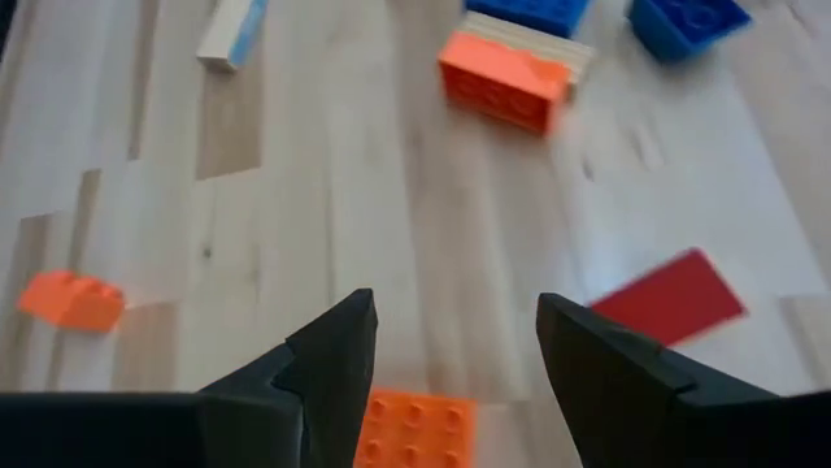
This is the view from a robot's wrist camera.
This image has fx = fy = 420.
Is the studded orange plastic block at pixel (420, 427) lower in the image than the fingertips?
Yes.
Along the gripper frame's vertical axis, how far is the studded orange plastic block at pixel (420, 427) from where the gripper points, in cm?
It's 7.8 cm down in the gripper's frame.
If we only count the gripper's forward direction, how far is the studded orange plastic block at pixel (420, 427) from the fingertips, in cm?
That'd be 3.9 cm.
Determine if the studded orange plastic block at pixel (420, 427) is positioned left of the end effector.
Yes.
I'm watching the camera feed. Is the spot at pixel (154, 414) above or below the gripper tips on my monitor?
In the photo, the spot at pixel (154, 414) is below the gripper tips.
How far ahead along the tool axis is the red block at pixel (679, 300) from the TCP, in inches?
About 2.1 in.
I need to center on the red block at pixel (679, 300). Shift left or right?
Pretty sure it's right.
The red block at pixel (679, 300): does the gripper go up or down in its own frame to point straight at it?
Move down.
